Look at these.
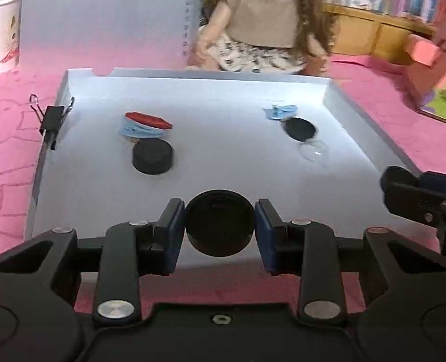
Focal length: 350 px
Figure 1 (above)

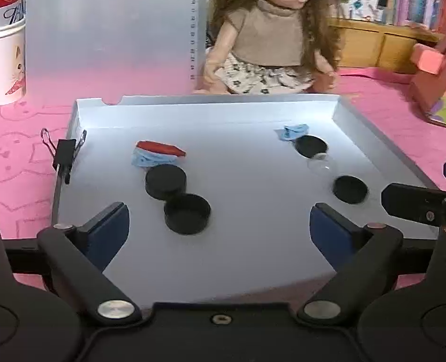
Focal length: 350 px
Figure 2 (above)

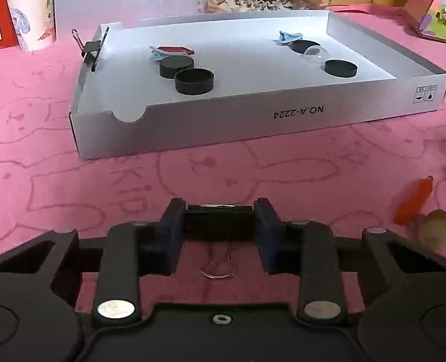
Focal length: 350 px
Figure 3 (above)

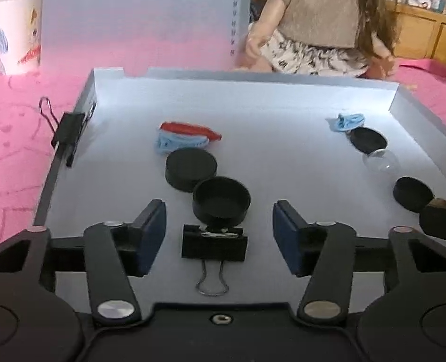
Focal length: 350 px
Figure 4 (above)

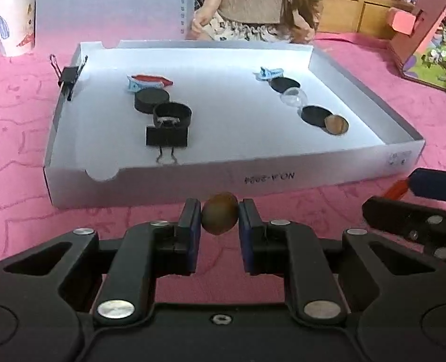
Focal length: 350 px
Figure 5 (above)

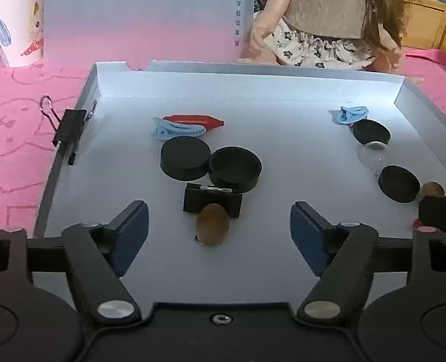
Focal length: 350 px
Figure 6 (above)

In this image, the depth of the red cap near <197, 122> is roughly 25.9 centimetres.
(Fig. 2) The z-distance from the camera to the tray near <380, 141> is 33.9 centimetres.
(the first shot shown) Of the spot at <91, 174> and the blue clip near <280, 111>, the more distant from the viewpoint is the blue clip near <280, 111>.
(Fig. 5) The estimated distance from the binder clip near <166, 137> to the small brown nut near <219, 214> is 14.9 centimetres.
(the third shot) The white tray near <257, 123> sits 22.9 centimetres from the camera.
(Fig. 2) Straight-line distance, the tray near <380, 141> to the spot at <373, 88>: 22.9 centimetres.
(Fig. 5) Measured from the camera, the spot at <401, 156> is 27.3 centimetres away.
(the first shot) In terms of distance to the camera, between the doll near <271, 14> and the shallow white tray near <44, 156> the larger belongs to the doll.
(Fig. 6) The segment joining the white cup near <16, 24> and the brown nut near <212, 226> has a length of 28.4 centimetres.
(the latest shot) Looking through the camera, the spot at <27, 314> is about 5.7 centimetres away.
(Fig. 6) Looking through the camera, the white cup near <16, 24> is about 28.4 centimetres away.
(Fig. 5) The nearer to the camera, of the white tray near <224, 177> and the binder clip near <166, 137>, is the white tray.
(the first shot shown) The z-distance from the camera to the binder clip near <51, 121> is 24.6 centimetres.
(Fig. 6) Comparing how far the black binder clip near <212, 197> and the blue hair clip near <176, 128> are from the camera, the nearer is the black binder clip.
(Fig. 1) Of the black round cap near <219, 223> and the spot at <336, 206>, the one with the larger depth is the spot at <336, 206>.
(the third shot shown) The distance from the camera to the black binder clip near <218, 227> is 14.0 centimetres.
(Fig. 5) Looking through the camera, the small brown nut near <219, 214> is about 14.0 centimetres away.
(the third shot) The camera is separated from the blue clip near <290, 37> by 38.6 centimetres.
